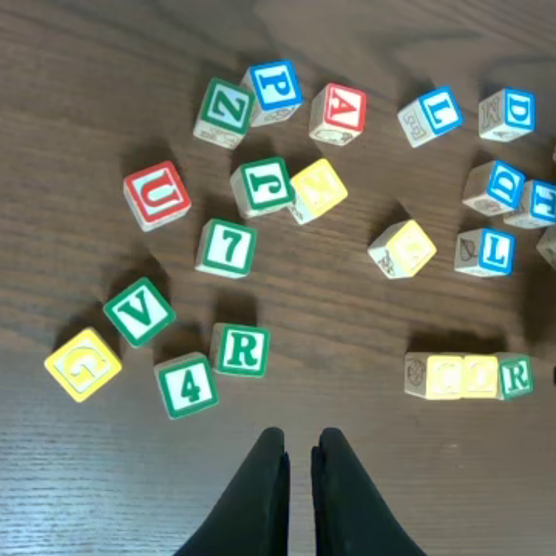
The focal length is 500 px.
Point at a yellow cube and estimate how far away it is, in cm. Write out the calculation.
Pixel: (320, 192)
Edges: (289, 207), (337, 176)
Apparent size = √((337 − 289)² + (207 − 176)²) = 57 px
Real size ≈ 3.8 cm
Depth = focal length × real size ÷ apparent size = 500 × 3.8 ÷ 57 = 33.3 cm
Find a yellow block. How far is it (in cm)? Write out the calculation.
Pixel: (84, 363)
Edges: (61, 383), (106, 345)
Apparent size = √((106 − 61)² + (383 − 345)²) = 59 px
Real size ≈ 3.0 cm
Depth = focal length × real size ÷ apparent size = 500 × 3.0 ÷ 59 = 25.4 cm
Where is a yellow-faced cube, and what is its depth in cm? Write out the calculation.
Pixel: (403, 247)
Edges: (381, 270), (422, 230)
Apparent size = √((422 − 381)² + (270 − 230)²) = 57 px
Real size ≈ 4.1 cm
Depth = focal length × real size ÷ apparent size = 500 × 4.1 ÷ 57 = 36.0 cm
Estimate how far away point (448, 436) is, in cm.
38.5
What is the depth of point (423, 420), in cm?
37.9
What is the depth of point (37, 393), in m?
0.294
